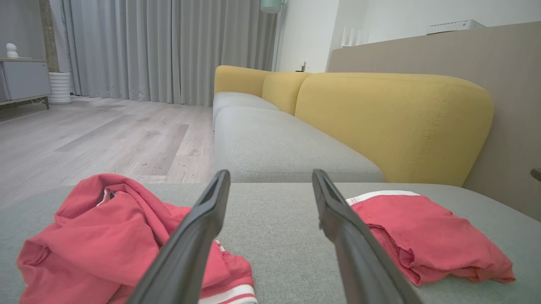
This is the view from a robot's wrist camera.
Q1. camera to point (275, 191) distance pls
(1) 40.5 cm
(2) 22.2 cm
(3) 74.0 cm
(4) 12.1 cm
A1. 1

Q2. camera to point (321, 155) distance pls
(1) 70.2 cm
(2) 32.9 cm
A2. 1

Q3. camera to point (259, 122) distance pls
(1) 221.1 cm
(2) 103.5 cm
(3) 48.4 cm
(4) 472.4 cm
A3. 2

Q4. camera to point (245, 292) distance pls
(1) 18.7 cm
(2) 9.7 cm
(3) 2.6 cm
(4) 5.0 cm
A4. 1

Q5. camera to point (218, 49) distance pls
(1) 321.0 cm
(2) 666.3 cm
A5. 1

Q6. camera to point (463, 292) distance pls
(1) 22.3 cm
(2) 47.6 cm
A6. 1

